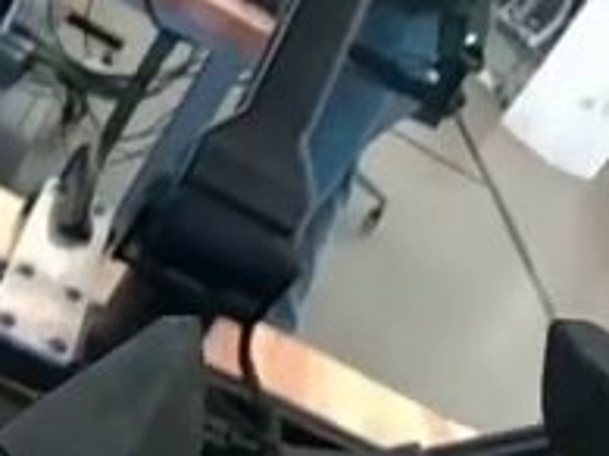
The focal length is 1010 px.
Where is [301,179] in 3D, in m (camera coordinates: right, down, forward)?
(-0.002, -0.024, 0.507)

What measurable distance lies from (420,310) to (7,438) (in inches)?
123.62

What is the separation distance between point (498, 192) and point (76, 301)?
4337 millimetres

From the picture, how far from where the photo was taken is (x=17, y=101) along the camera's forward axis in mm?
2466

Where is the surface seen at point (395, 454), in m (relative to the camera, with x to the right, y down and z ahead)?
(0.051, 0.127, 0.574)

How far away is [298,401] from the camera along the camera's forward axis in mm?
646

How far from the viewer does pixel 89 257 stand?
24.37 inches

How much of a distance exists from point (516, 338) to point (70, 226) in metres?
2.952

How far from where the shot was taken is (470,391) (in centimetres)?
292.3

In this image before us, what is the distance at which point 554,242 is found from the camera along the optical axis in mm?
4588

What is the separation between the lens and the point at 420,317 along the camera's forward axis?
10.295 ft

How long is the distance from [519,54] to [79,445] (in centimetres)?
560.3

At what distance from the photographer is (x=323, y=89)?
20.16 inches

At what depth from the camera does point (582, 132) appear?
530.7 centimetres

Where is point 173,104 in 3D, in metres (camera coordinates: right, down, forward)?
(-0.327, -0.308, 2.513)

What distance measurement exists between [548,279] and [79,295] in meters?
3.699

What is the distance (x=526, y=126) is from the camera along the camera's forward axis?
5341 millimetres

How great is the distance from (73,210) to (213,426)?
0.583 ft
